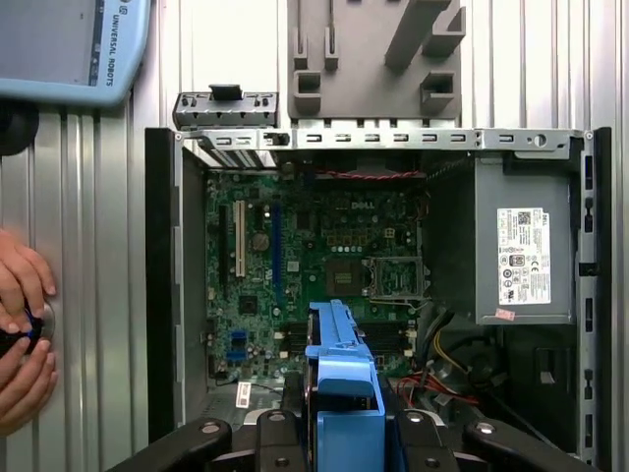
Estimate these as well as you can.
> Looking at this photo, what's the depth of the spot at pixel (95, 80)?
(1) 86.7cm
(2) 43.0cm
(2)
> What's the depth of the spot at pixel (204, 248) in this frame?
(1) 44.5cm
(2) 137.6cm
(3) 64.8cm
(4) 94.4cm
(1)
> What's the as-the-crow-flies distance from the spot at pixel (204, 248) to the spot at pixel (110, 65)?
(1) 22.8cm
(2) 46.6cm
(1)
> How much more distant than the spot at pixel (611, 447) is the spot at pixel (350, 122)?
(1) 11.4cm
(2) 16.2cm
(2)
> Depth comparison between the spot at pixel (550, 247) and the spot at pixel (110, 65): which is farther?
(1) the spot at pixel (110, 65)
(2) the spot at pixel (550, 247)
(1)
